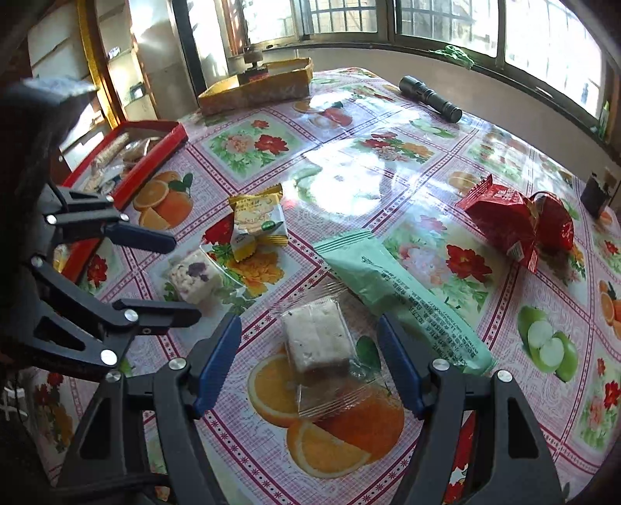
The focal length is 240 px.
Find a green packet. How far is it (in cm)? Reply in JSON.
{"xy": [356, 256], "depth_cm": 14.9}
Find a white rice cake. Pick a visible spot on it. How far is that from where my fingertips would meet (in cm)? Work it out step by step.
Where the fingertips would meet: at (310, 322), depth ≈ 12.9 cm
White rice cake: at (318, 335), depth ≈ 12.0 cm
Forward = object depth - fingertip depth = 12.0 - 12.9 = -0.9 cm
Right of the fingertips ≈ 0.4 cm
Down from the fingertips ≈ 0.5 cm
Straight-line distance = sqrt(forward^2 + right^2 + down^2) = sqrt((-0.9)^2 + 0.4^2 + 0.5^2) = 1.1 cm
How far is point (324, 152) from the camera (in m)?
0.259
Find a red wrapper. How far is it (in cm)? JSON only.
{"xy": [507, 218], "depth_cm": 13.1}
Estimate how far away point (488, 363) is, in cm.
9.3
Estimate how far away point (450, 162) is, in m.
0.241
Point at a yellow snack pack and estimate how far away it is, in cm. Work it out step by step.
Pixel: (259, 216)
Edges: (233, 229), (283, 215)
Size in pixels = sqrt((283 - 233)^2 + (229 - 215)^2) = 52 px
Real size ≈ 4.0 cm
Distance = focal length * real size / size in pixels = 240 * 4.0 / 52 = 18.5 cm
